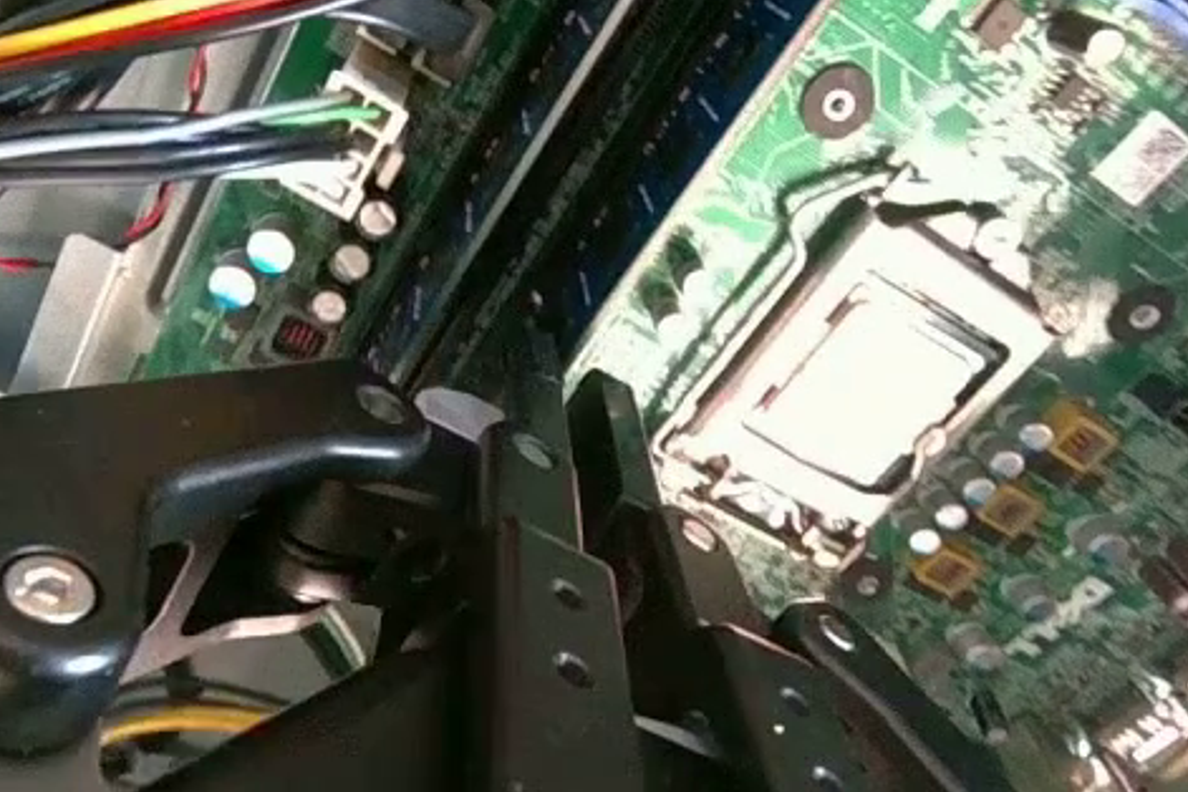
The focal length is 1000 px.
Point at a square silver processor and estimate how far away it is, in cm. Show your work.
Location: (894, 341)
Endpoints: (725, 508), (973, 260)
Size in pixels = sqrt((973 - 725)**2 + (508 - 260)**2) = 351 px
Physical size ~ 6.4 cm
Depth = focal length * physical size / size in pixels = 1000 * 6.4 / 351 = 18.2 cm
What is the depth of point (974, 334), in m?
0.180
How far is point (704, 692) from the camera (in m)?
0.098
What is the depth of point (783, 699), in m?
0.095
